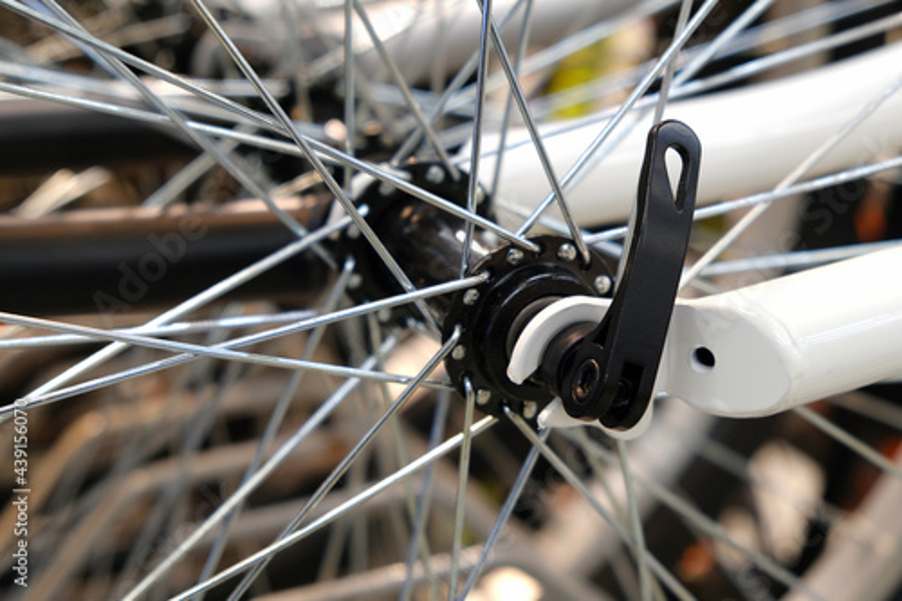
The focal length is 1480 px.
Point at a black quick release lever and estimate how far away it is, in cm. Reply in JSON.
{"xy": [639, 295], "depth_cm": 31.2}
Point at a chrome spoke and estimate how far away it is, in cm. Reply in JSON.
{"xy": [350, 461], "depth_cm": 36.0}
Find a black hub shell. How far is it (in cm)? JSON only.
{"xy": [511, 316], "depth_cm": 34.7}
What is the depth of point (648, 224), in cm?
31.3
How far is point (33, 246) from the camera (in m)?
0.388
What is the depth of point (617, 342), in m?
0.311
